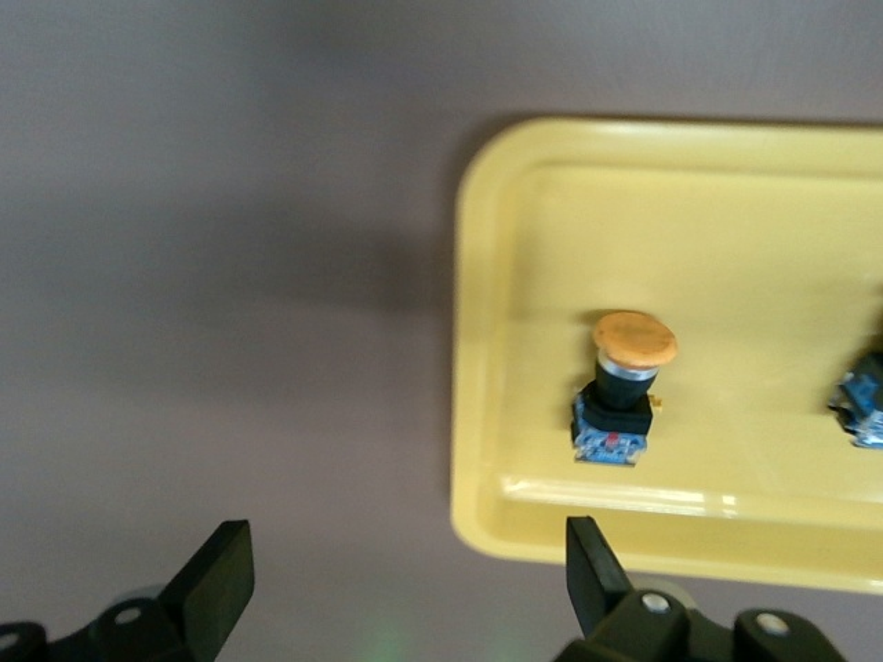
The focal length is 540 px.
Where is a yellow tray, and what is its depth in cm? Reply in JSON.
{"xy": [773, 248], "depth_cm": 24.0}
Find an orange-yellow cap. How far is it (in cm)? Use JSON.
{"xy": [635, 337], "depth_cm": 25.0}
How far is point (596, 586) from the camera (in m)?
0.12
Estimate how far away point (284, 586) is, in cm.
43.3
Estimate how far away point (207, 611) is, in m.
0.12
